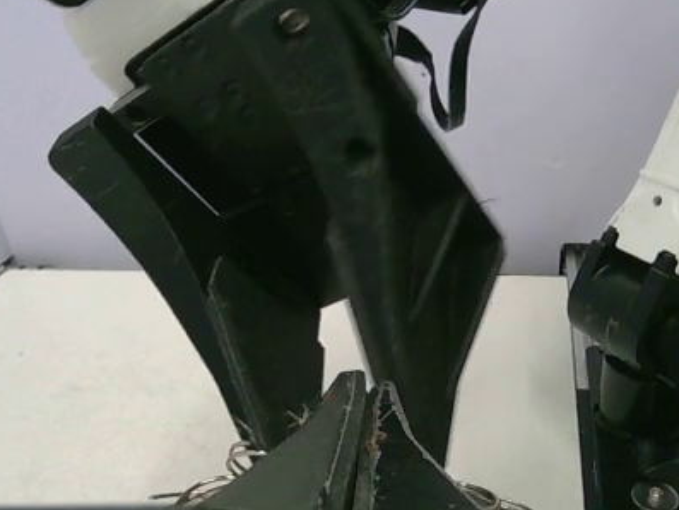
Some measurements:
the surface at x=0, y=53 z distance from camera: 0.839 meters.
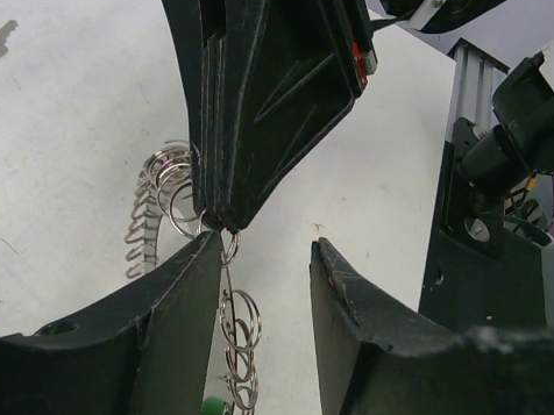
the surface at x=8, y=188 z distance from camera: 0.310 meters.
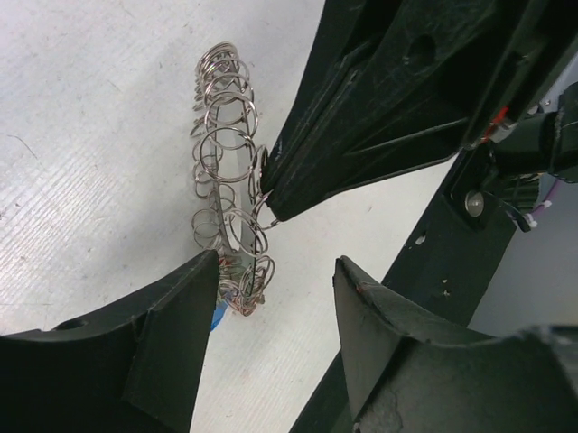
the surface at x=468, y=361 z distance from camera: 0.043 meters.
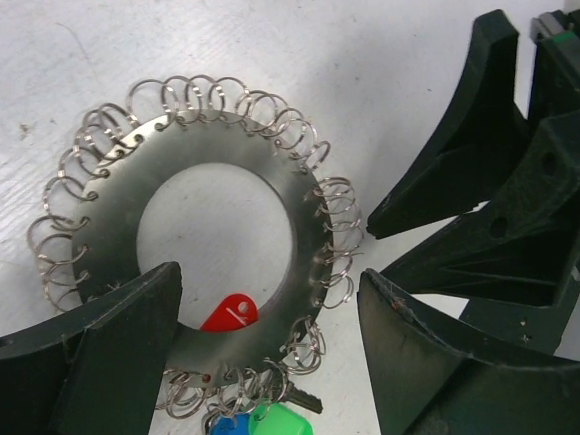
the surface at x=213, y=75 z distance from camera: 0.207 meters.
